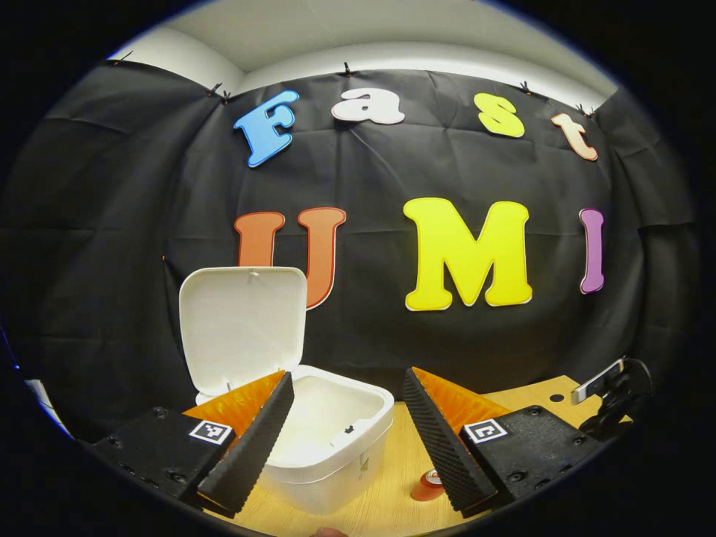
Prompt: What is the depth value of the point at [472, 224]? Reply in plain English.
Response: The distance between the lens and the point at [472, 224] is 51.1 cm.

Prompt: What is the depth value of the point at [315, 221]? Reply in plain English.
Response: The distance between the lens and the point at [315, 221] is 57.0 cm.

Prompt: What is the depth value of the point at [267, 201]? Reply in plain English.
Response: The distance between the lens and the point at [267, 201] is 59.3 cm.

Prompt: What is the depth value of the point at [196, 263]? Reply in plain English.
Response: The distance between the lens and the point at [196, 263] is 56.1 cm.

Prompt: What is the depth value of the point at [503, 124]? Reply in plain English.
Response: The distance between the lens and the point at [503, 124] is 50.7 cm.

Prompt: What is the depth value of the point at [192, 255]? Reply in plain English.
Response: The distance between the lens and the point at [192, 255] is 55.9 cm.

